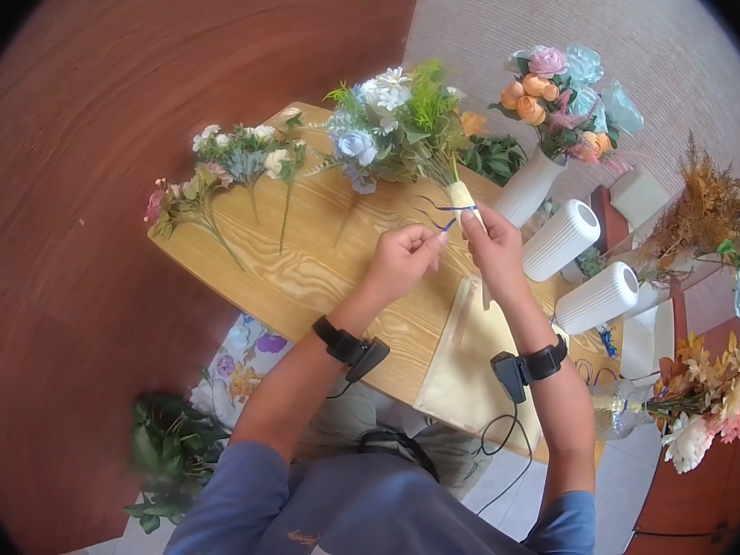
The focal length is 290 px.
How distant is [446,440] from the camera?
0.565 metres

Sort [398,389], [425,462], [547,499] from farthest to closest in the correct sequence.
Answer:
[425,462] → [398,389] → [547,499]

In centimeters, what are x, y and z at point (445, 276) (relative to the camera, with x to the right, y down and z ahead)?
(14.5, -0.3, 53.8)

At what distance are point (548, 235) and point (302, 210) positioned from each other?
50.8cm

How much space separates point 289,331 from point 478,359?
332 mm

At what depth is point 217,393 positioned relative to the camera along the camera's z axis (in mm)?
988

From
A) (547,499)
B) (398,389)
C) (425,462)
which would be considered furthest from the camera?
(425,462)

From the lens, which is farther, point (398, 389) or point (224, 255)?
point (224, 255)

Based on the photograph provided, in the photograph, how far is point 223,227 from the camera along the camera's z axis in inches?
21.02

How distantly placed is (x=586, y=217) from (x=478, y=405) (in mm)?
400

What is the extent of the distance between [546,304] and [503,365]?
336 millimetres

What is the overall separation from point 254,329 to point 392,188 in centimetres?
85.6

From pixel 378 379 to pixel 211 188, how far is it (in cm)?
51.9

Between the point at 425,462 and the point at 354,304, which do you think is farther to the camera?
the point at 425,462

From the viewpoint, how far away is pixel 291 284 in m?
0.497

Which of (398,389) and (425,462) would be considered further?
(425,462)

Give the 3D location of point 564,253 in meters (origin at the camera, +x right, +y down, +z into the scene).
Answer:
(0.382, -0.051, 0.465)

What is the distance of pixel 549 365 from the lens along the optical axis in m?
0.280

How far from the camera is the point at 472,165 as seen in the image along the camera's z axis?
123.1cm

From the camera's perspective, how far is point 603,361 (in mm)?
507

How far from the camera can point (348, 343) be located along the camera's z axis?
0.347 meters

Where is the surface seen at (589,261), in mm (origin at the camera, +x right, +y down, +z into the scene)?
(506, -44, 514)

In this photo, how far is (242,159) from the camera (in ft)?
1.822
